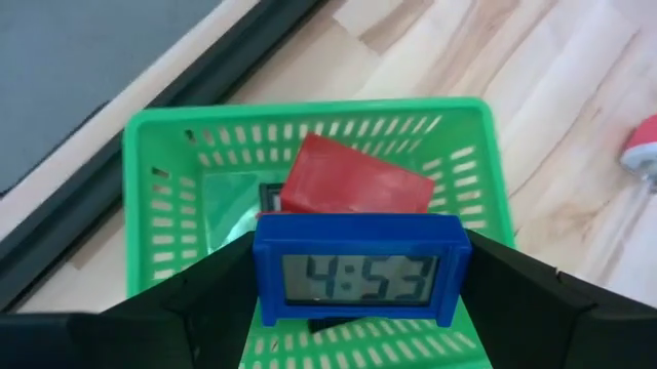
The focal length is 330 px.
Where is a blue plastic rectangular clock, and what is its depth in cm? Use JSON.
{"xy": [350, 265], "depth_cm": 9.5}
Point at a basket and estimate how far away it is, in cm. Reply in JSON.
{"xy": [203, 153], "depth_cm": 15.9}
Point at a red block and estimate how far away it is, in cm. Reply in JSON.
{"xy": [341, 180], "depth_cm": 14.3}
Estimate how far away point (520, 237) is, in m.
0.203
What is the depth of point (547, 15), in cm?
23.6
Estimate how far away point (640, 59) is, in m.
0.242
